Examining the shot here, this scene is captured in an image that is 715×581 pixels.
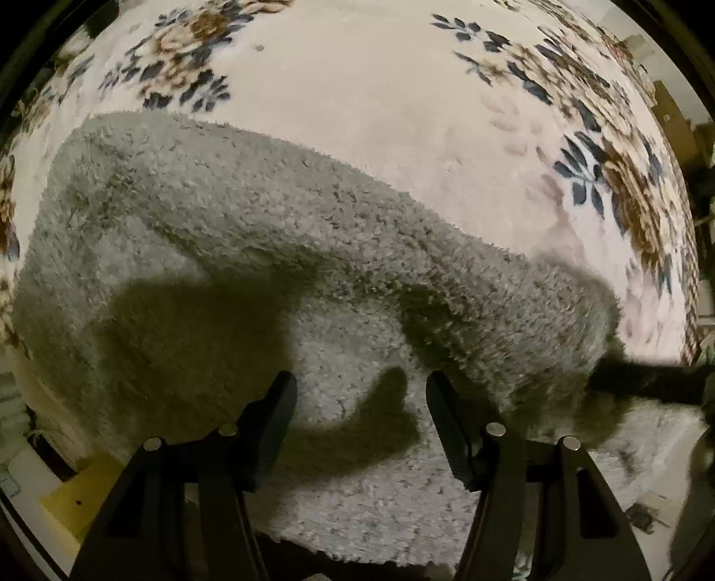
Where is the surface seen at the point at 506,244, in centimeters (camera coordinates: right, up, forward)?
(9.7, 3.7, 15.3)

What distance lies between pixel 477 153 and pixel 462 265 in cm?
8.5

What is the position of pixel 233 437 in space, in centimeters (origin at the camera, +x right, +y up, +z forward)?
(-4.1, -4.5, 7.6)

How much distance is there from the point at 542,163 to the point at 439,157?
9.8 cm

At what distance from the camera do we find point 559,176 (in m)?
0.157

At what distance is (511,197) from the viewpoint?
0.155 metres

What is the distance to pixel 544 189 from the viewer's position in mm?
157

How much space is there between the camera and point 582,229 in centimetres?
15.8

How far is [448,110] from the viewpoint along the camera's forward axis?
0.148 m

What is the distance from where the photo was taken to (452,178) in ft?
0.486

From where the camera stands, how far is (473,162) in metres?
0.150

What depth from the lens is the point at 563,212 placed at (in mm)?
158

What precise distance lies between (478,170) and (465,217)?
39 millimetres

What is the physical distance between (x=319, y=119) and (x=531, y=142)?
0.165m
